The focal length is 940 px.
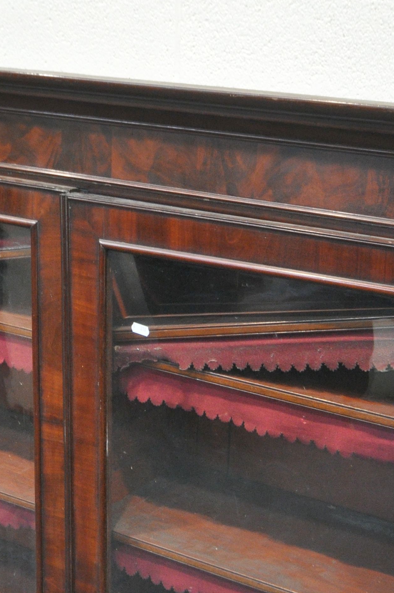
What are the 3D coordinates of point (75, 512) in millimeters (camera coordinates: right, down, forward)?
(-175, 310, 1330)

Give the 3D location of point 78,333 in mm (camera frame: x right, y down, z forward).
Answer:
(-160, 50, 1272)

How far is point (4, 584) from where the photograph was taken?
1.58 m

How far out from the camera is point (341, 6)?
1538 mm

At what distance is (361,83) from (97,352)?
0.62 meters

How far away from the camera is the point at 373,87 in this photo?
5.02 ft

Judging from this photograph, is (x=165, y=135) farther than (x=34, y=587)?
No

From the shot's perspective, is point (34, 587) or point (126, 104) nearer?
point (126, 104)

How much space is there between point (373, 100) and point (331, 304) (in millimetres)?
408

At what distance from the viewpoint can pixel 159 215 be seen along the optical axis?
1181 millimetres

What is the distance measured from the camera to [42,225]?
4.16 ft

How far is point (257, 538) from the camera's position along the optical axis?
1.31 m

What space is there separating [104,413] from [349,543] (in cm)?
37

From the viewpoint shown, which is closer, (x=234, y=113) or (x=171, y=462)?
(x=234, y=113)

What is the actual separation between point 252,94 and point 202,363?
1.19 feet

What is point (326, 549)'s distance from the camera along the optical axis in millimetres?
1260

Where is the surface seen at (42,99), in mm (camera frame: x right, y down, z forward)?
(-195, -245, 1234)

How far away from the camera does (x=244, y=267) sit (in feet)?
3.73

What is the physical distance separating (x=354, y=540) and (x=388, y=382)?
9.8 inches

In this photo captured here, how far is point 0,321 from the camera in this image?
1.40m

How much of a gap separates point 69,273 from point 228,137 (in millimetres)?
287
